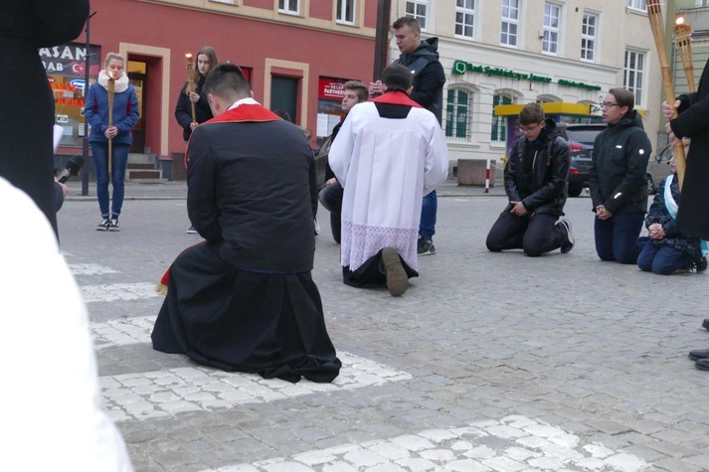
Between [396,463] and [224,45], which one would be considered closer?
[396,463]

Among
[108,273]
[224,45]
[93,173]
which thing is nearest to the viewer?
[108,273]

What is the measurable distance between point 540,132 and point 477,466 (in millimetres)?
7266

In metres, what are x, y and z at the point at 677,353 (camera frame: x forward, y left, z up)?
(5.58, -1.91, -0.69)

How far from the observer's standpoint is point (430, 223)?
10.1 m

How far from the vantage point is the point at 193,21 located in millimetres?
26224

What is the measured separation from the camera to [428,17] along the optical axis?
109 feet

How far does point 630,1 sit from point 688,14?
13.2 ft

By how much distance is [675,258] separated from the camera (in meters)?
9.18

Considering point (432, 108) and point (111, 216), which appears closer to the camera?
point (432, 108)

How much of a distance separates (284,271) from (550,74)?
3436 cm

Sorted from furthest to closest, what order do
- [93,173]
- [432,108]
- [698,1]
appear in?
1. [698,1]
2. [93,173]
3. [432,108]

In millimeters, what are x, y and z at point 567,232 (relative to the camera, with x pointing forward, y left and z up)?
(10629, -2391, 45)

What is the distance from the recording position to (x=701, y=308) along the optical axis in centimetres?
724

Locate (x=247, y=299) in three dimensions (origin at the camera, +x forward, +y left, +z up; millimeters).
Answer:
(4870, 553, -328)

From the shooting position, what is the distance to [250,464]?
3.40 m

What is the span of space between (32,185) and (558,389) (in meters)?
2.70

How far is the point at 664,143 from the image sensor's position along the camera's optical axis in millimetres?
43333

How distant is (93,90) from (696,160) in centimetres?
824

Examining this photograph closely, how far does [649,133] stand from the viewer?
4252cm

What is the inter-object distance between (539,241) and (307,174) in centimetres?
562

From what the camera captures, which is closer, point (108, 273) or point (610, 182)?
point (108, 273)

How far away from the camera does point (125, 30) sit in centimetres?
2464
